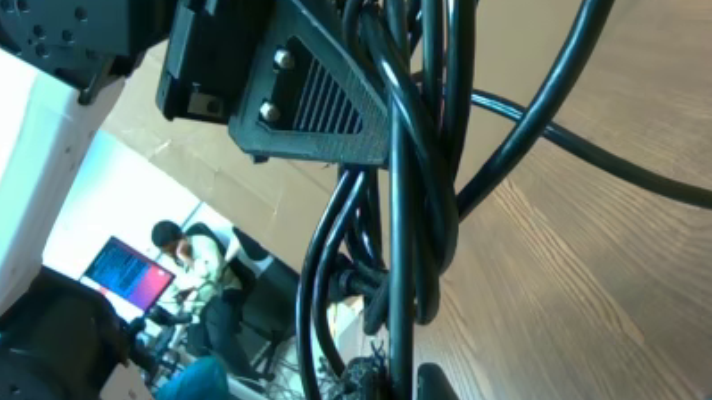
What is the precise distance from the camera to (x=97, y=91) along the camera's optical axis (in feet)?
1.032

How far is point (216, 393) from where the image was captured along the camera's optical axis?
2.217 metres

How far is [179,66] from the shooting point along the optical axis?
22.4cm

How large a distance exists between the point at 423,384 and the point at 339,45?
14.1cm

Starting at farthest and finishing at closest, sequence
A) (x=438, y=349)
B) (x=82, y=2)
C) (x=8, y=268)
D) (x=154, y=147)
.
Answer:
(x=154, y=147)
(x=438, y=349)
(x=8, y=268)
(x=82, y=2)

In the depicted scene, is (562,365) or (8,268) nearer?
(8,268)

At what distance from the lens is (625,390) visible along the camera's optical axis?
1.530 feet

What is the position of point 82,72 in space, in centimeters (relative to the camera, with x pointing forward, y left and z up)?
(30.5, 13.7, 6.5)

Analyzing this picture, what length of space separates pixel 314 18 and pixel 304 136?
42 mm

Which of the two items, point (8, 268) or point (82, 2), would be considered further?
point (8, 268)

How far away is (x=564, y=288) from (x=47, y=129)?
50.6cm

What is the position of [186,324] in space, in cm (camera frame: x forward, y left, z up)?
(320.3, 88.8, -65.6)

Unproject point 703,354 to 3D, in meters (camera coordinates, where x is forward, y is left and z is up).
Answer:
(0.423, -0.266, -0.119)

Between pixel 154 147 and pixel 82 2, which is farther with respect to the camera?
pixel 154 147

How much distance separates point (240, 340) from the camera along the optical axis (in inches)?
136.52

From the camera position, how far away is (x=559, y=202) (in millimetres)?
726

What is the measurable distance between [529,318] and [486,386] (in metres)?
0.087

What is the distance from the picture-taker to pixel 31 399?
1.262ft

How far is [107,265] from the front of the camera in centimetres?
288.6

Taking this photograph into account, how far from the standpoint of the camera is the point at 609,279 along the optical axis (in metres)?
0.562

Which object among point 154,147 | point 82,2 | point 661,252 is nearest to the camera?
point 82,2

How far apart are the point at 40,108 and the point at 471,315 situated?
56.7 centimetres

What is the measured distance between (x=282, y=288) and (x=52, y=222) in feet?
10.734
